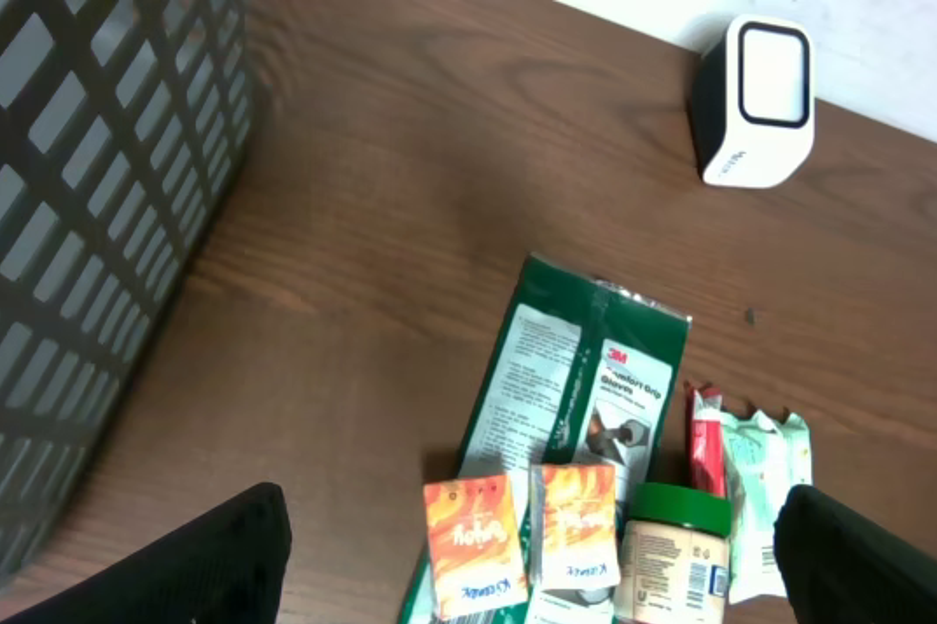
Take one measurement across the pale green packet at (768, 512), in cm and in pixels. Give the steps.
Actual size ≈ 12.7 cm
Edge pixels: (764, 414), (773, 594)
Apparent size = √((773 − 764)² + (594 − 414)²) = 180 px
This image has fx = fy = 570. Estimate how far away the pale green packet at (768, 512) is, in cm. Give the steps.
Depth = focal length × actual size / apparent size = 570 × 12.7 / 180 = 40.2 cm
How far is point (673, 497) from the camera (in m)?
0.356
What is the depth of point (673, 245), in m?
0.484
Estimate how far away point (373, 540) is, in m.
0.354
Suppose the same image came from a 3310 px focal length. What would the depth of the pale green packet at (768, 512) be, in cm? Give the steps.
Depth = focal length × actual size / apparent size = 3310 × 12.7 / 180 = 233.5 cm
